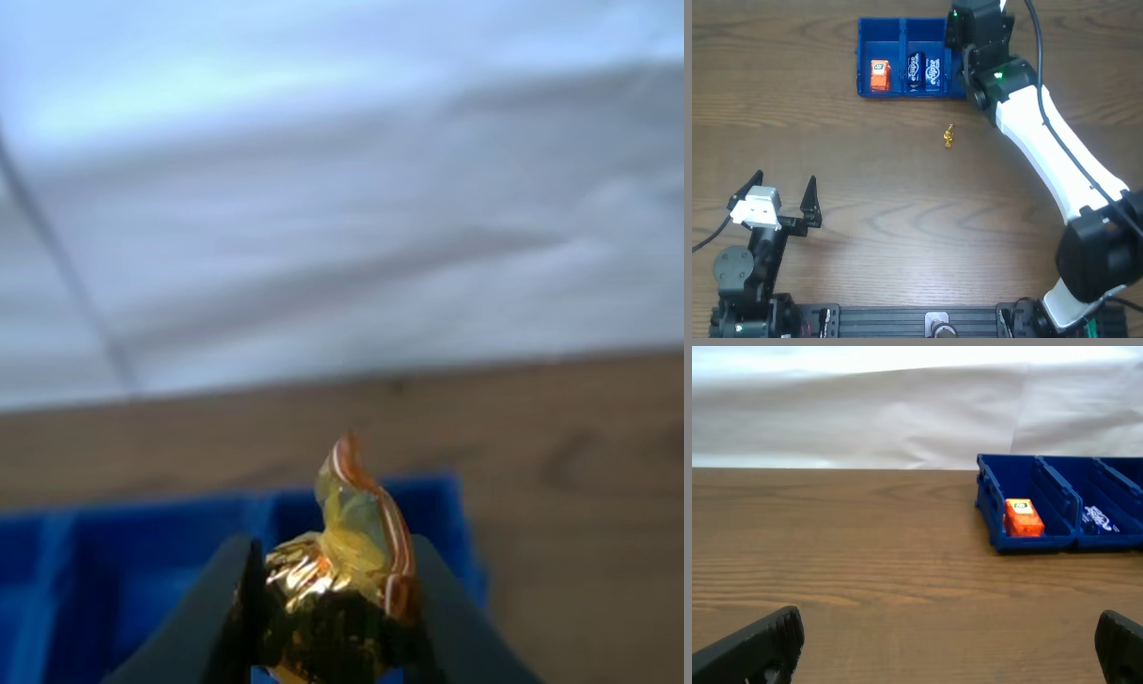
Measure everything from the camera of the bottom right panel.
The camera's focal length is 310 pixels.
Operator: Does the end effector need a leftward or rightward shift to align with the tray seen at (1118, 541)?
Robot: right
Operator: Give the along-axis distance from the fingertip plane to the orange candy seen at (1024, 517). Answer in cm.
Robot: 29.1 centimeters
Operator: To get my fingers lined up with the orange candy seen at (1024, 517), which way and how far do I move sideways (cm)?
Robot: 8.7 centimeters right
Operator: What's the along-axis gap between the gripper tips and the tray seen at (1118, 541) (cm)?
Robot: 28.4 centimeters
